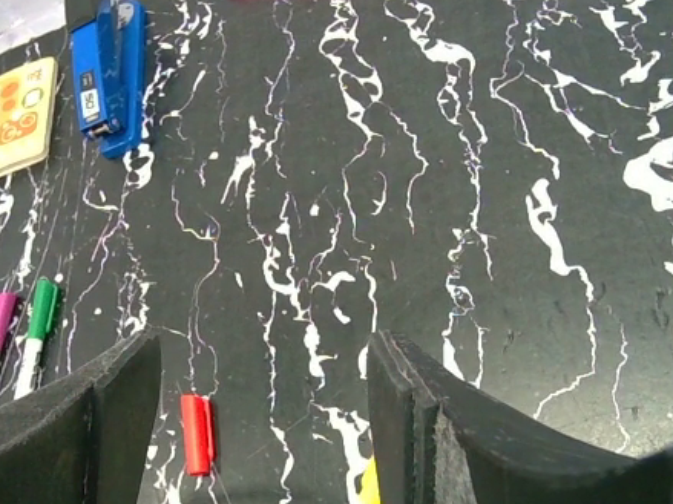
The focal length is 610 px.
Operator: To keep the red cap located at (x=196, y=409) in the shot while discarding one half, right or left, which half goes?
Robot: Right
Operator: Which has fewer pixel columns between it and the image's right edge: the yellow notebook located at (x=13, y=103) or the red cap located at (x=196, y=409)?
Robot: The red cap
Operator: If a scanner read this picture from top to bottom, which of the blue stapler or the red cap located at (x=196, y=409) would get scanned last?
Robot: The red cap
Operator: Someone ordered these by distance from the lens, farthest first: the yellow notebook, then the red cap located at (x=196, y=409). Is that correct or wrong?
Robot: Correct
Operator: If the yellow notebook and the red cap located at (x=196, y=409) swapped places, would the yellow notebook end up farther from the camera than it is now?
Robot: No
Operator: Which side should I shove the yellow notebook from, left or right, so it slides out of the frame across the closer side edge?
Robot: Right
